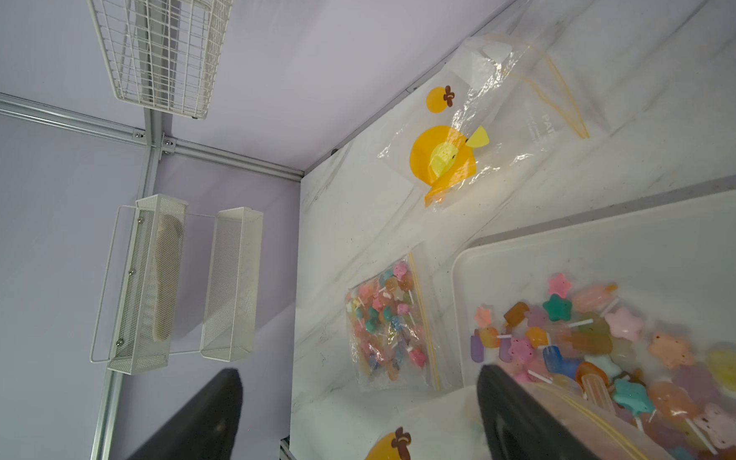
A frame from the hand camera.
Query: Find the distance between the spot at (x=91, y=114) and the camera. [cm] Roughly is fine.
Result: 59 centimetres.
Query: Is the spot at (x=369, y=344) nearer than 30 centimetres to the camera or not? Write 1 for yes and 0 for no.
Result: 0
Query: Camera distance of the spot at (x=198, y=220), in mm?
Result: 708 millimetres.
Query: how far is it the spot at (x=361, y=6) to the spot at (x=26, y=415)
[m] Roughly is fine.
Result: 0.89 metres.
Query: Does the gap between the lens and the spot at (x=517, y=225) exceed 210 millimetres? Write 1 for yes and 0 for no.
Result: 1
